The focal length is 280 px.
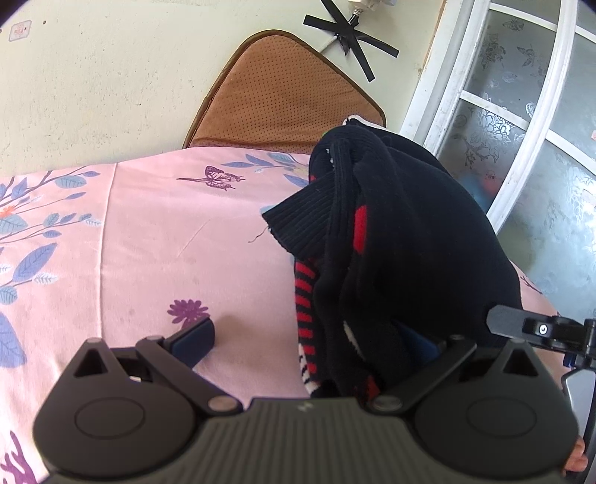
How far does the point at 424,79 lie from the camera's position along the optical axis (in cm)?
50.1

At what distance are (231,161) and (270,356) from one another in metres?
0.284

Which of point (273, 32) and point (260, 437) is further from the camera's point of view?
point (273, 32)

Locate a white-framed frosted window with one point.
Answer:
(522, 123)

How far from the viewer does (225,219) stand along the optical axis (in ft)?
0.797

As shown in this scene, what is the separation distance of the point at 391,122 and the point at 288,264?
0.511 meters

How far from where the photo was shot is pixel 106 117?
25.8 centimetres

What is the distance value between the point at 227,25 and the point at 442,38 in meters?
0.484

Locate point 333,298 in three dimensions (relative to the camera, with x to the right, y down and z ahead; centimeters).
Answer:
(1.3, 1.9, 12.5)

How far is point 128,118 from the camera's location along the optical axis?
0.917ft

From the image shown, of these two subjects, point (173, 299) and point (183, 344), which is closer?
point (183, 344)

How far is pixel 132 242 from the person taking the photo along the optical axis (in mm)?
189

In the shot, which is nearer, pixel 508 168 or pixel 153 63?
pixel 153 63

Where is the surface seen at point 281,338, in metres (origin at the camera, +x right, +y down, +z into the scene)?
(-0.014, 0.049, 0.161)

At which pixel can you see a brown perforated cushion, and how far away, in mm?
(283, 93), 369 mm

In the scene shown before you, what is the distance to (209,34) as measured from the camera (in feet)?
0.860

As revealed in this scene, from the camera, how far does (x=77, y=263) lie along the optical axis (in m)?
0.153

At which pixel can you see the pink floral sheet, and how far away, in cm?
(168, 231), 21.0 cm

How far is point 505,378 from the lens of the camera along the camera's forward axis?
57mm

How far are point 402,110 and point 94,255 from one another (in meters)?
0.642
